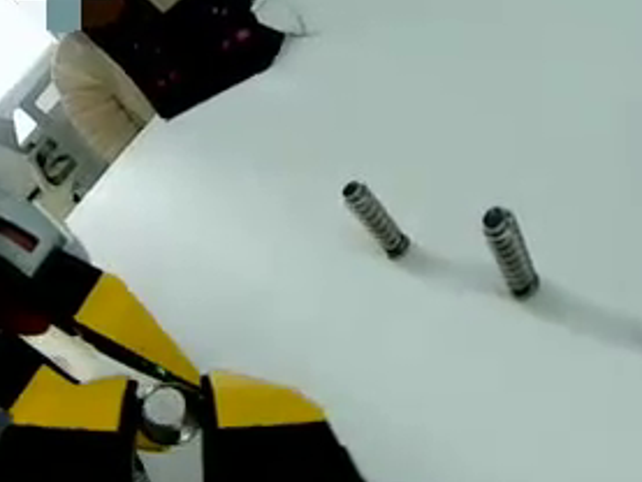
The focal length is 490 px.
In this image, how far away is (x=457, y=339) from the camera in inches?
9.40

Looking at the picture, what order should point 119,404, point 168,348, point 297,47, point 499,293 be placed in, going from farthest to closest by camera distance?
point 297,47 → point 499,293 → point 168,348 → point 119,404

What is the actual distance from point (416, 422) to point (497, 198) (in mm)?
130

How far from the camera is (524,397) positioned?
20.0 centimetres

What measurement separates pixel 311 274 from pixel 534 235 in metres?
0.148

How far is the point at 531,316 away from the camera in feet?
0.724

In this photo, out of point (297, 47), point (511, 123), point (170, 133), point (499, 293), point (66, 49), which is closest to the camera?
point (499, 293)

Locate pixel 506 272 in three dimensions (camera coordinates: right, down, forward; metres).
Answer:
(0.088, 0.017, 0.218)

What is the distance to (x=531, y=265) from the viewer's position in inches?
8.70

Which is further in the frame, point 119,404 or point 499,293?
point 499,293

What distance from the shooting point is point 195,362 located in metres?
0.336

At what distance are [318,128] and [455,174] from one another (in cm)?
16.6

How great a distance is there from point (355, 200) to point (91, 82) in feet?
2.691

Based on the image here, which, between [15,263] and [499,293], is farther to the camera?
[499,293]

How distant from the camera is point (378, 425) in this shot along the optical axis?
234mm

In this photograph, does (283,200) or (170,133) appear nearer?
(283,200)

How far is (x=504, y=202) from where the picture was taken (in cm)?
26.8

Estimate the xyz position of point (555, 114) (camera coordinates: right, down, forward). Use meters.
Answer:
(0.151, -0.068, 0.274)

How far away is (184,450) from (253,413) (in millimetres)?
229

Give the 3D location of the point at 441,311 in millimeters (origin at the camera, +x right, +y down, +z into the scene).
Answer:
(65, 38, 254)

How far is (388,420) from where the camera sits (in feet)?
0.763

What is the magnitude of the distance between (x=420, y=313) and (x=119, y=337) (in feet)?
0.550

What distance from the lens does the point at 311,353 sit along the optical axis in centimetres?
28.8
